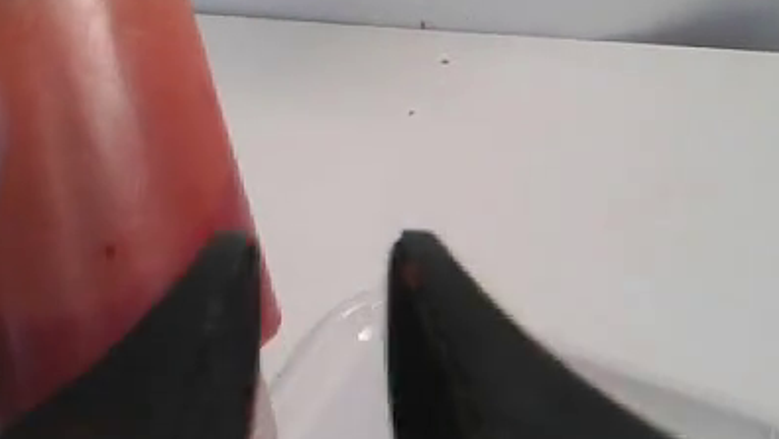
the bottle at pixel 63,121 lateral offset from jaws: 44 mm left.
up/down move to align with the bottle at pixel 63,121 (tool frame): 7 mm up.
TCP to the bottle at pixel 63,121 along tool axis: 58 mm.
